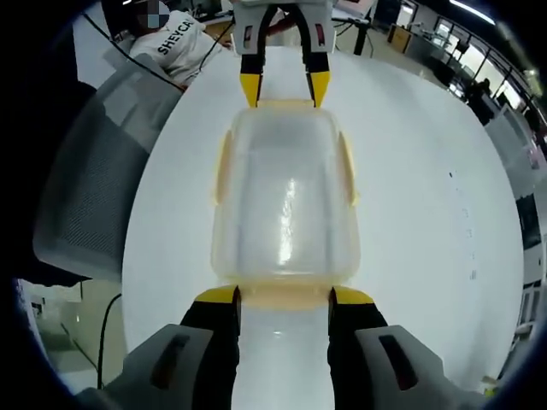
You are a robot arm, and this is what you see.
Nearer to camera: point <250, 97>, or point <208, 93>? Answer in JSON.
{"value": "point <250, 97>"}
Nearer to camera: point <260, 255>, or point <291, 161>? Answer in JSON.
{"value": "point <260, 255>"}
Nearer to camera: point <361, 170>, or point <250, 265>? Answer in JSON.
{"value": "point <250, 265>"}
